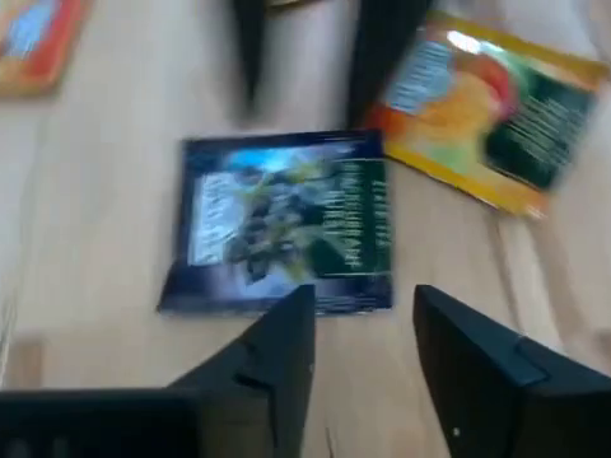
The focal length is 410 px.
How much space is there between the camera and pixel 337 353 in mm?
128

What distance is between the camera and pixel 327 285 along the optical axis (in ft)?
0.439

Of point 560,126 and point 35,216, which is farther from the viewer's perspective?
point 35,216

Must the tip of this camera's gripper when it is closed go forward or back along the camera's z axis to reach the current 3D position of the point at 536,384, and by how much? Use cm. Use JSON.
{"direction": "back", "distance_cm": 5.1}

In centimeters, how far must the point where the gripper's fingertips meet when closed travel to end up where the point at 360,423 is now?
4.0

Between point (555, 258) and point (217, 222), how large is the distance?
0.372 ft

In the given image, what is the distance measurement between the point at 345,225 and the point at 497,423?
84mm

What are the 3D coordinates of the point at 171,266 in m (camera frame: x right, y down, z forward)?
(-0.046, 0.013, 0.146)

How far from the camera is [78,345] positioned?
142mm

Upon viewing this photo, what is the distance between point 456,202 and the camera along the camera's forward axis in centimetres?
13.9

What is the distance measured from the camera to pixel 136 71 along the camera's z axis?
7.14 inches

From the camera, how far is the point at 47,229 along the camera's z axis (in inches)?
6.30

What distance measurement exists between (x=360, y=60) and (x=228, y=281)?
3.18 inches

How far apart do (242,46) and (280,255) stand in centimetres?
6.8

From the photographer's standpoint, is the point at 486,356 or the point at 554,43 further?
the point at 554,43

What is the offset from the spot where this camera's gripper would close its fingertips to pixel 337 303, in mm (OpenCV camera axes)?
(-7, 5, 24)

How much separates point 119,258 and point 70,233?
0.077 ft

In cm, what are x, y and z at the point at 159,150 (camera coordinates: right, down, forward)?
(-5.6, -3.0, 16.5)

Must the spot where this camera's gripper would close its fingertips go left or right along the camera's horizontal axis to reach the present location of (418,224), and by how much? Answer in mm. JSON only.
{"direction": "right", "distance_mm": 20}

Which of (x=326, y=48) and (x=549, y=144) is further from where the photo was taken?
(x=326, y=48)

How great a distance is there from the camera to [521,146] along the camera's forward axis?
13.8cm

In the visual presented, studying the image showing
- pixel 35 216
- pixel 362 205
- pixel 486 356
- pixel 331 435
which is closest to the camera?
pixel 486 356

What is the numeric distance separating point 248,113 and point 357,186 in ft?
0.179

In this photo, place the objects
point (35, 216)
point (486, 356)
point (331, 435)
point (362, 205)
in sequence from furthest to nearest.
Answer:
point (35, 216)
point (362, 205)
point (331, 435)
point (486, 356)

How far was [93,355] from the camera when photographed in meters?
0.140

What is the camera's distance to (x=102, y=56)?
18.8 centimetres

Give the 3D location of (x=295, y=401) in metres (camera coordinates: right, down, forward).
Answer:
(-0.002, 0.031, 0.075)
